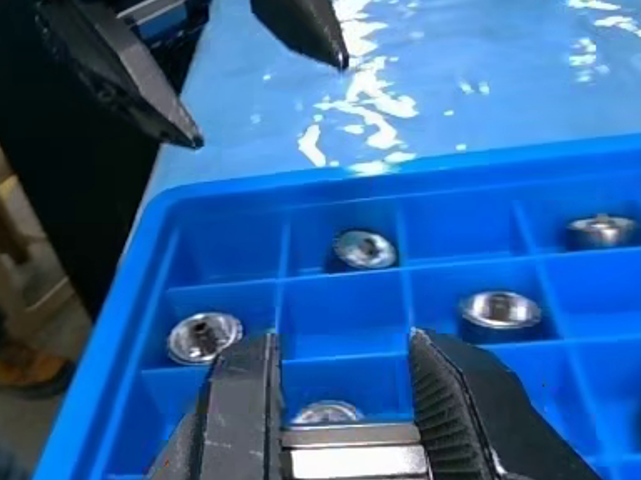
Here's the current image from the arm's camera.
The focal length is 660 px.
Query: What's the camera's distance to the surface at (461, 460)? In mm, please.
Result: Depth: 73 millimeters.
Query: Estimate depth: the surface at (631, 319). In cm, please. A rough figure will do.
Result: I'd estimate 28 centimeters.
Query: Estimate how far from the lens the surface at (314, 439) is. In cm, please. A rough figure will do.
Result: The surface at (314, 439) sits about 9 centimeters away.
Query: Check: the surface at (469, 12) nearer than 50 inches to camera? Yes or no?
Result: yes
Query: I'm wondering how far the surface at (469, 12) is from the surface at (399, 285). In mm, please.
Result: Roughly 429 millimeters in a straight line.
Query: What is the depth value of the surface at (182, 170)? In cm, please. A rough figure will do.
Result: 46 centimeters, roughly.
